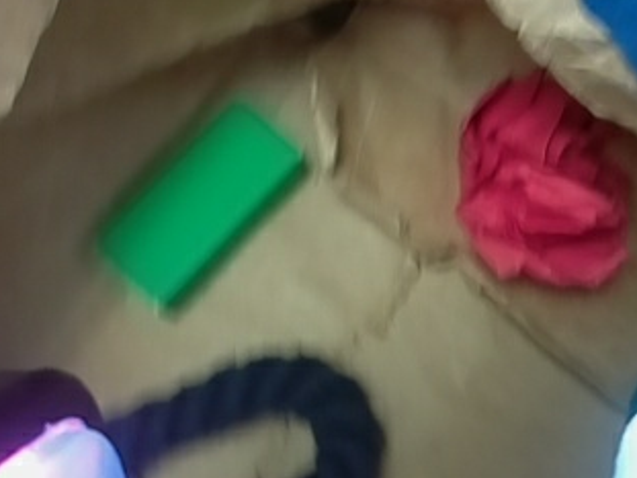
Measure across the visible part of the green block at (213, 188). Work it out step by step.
Actual size ≈ 6.3 cm
Endpoints: (124, 278), (275, 127)
Size in pixels = sqrt((275 - 124)^2 + (278 - 127)^2) = 214 px
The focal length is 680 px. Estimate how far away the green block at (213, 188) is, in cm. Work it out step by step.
Distance = focal length * actual size / size in pixels = 680 * 6.3 / 214 = 20.0 cm
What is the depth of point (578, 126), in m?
0.186
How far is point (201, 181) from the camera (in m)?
0.203
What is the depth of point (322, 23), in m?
0.225
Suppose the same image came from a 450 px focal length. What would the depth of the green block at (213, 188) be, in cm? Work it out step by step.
Distance = focal length * actual size / size in pixels = 450 * 6.3 / 214 = 13.2 cm
